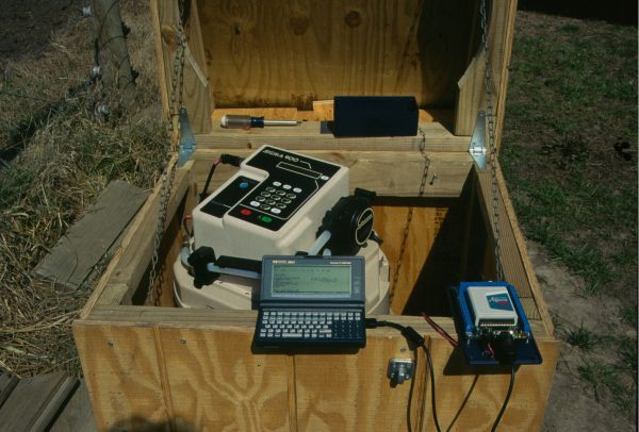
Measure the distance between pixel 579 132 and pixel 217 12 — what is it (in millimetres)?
3604

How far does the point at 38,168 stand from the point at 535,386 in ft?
9.12

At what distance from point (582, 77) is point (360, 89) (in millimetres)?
4175

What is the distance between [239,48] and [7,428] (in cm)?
160

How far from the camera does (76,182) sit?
10.5 ft

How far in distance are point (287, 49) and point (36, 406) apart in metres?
1.63

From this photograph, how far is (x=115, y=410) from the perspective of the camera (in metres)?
1.39

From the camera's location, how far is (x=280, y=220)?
1.58 meters

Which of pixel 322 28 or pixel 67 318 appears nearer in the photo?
pixel 322 28

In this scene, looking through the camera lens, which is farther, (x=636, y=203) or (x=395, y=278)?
(x=636, y=203)

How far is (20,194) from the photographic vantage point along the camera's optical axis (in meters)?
2.95

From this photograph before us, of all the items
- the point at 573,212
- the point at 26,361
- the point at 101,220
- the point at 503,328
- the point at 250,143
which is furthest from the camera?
the point at 573,212

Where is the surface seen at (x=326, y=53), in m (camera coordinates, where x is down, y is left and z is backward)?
(-0.59, -0.03, -2.15)

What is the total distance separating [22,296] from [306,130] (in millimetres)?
1520

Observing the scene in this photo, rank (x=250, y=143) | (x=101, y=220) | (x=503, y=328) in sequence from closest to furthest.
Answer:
(x=503, y=328)
(x=250, y=143)
(x=101, y=220)

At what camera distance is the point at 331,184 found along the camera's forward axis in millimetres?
1741

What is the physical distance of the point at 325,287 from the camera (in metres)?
1.36

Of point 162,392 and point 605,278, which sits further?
point 605,278

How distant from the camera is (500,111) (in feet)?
6.26

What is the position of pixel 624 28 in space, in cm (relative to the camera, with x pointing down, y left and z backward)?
(-214, -348, -678)

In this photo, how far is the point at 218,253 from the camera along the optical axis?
5.42 ft

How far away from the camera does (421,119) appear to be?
2.15 metres

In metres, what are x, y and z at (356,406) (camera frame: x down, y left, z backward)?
(0.43, -0.08, -1.35)
